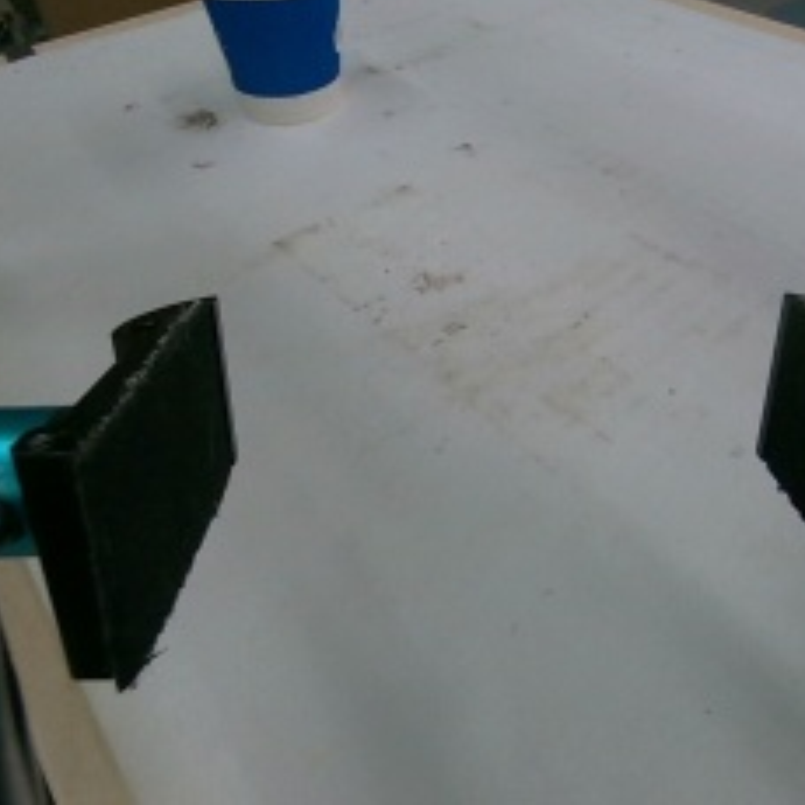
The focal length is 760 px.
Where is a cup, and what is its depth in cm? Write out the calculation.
Location: (271, 1)
Opposite edges: (222, 45), (334, 45)
Size in the image = 334 - 222 = 112 px
Real size ≈ 5.8 cm
Distance from the camera = focal length * real size / size in the image = 760 * 5.8 / 112 = 39.4 cm
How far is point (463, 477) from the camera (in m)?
0.240
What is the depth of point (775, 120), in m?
0.404
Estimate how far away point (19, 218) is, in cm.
36.6
